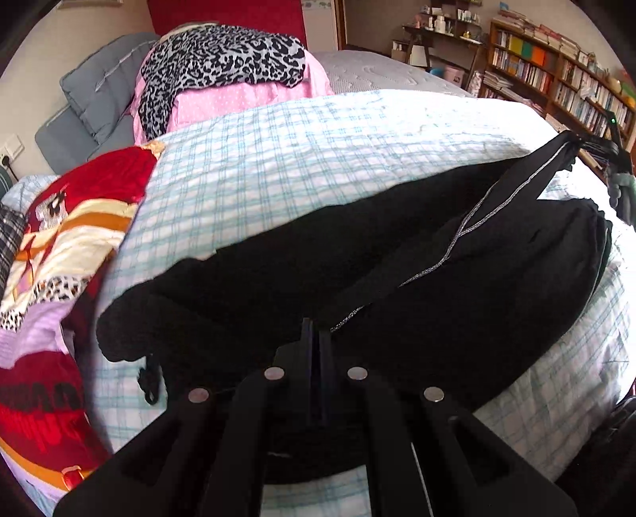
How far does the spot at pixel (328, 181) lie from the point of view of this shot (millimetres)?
About 344 mm from the camera.

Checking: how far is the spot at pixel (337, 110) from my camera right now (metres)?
About 0.454 m from the camera.

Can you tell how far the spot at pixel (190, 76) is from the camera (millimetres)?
576 mm or so.

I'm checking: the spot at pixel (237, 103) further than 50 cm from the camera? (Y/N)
Y

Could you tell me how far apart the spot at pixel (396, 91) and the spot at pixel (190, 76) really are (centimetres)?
67.6 cm

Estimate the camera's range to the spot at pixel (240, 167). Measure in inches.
It's 14.8 in away.

